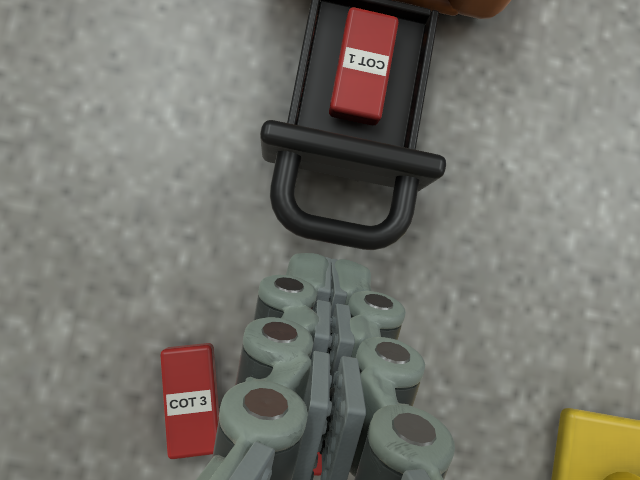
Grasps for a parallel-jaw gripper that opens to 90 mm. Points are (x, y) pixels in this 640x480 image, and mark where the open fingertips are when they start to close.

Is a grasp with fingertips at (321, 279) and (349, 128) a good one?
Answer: Yes

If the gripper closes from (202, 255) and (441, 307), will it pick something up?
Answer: No

